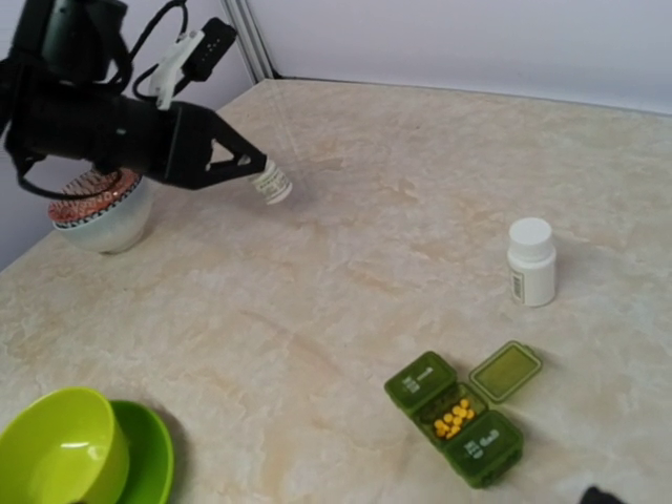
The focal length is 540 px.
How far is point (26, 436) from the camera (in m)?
0.36
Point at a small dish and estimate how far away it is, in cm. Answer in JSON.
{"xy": [145, 431], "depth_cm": 36.9}
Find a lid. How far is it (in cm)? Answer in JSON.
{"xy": [515, 362], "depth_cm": 31.5}
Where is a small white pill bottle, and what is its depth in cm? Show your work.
Pixel: (532, 254)
Edges: (508, 261), (555, 261)
Apparent size = 555 - 508 = 47 px
True size ~ 3.2 cm
Distance from the camera = focal length * true size / apparent size = 540 * 3.2 / 47 = 36.8 cm
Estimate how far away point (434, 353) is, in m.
0.33
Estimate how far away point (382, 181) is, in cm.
55.1
